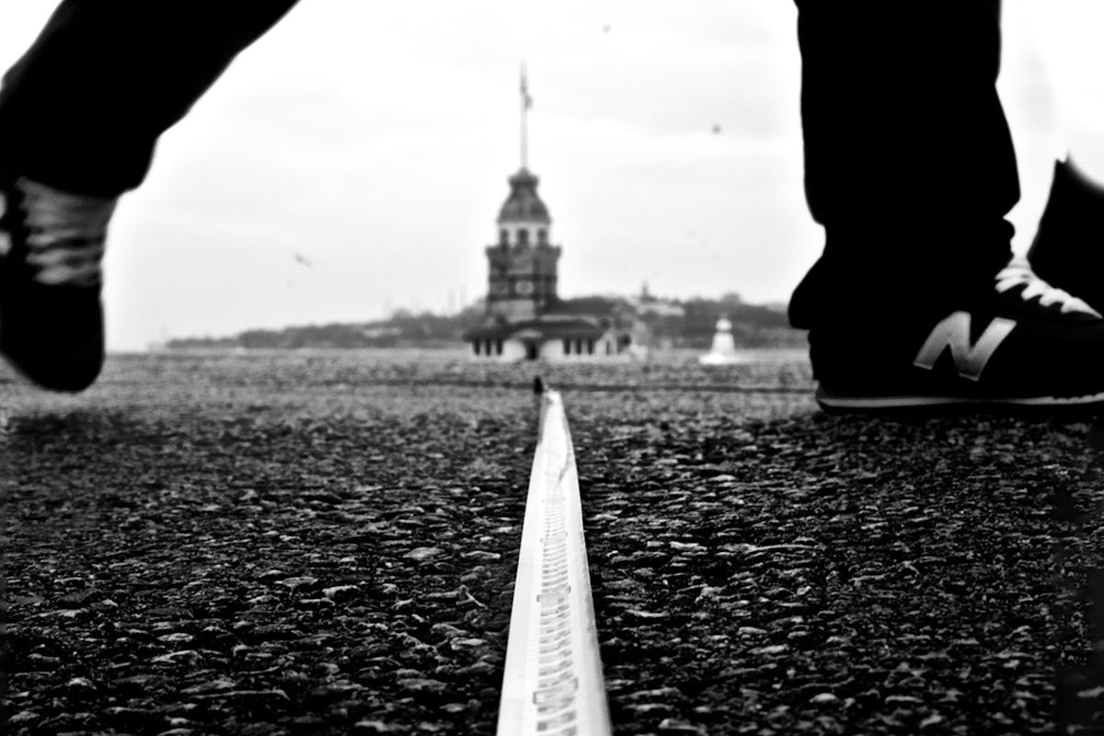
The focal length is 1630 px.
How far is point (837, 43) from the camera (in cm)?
123.7
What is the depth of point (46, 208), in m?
1.291
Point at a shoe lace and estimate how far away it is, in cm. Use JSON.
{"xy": [64, 234], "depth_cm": 130.2}
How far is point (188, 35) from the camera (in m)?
1.180
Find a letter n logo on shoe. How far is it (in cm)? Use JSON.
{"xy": [961, 344], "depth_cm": 119.4}
